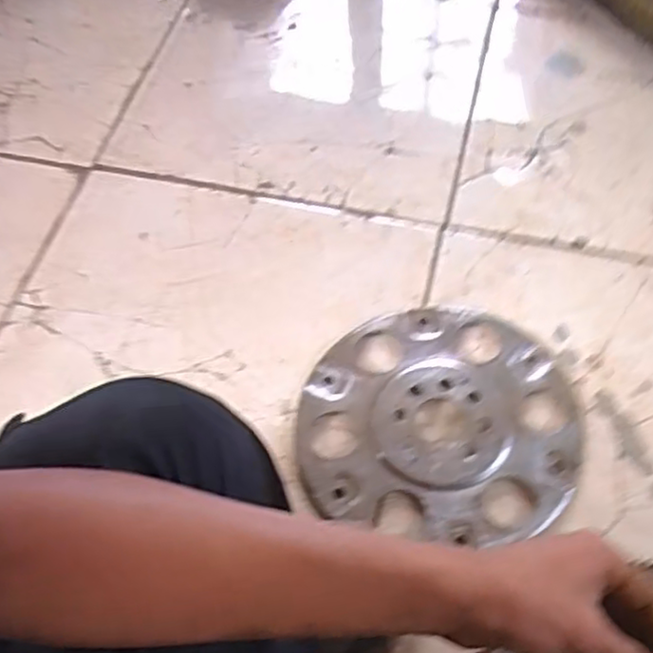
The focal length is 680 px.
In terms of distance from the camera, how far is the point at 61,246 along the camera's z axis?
0.796 meters

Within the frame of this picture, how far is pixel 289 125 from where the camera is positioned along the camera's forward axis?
88.3 centimetres

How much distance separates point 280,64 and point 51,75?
27.2 centimetres

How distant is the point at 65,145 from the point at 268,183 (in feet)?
0.774

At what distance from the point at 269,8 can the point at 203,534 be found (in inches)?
33.40

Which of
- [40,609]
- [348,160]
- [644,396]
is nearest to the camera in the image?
[40,609]

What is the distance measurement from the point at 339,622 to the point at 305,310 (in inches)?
16.67

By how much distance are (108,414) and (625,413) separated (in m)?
0.462

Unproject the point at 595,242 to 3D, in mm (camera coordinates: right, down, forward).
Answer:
(303, -92, 745)

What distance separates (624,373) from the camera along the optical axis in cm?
64.7

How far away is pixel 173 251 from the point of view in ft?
2.591

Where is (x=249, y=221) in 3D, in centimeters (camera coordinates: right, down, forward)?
(-7.6, -10.8, 79.5)

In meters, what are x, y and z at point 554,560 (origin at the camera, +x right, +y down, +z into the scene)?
(0.119, 0.122, 0.329)

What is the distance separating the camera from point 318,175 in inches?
32.93

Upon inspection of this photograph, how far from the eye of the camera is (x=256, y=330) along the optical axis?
719mm

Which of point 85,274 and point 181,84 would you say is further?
point 181,84

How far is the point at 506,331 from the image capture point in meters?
0.692

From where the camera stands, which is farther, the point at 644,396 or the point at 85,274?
the point at 85,274

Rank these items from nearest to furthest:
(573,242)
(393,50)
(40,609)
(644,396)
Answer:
(40,609), (644,396), (573,242), (393,50)

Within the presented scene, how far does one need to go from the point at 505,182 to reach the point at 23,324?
537mm

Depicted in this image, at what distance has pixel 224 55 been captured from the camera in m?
0.979

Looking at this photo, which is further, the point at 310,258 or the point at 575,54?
the point at 575,54

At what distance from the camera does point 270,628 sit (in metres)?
0.342
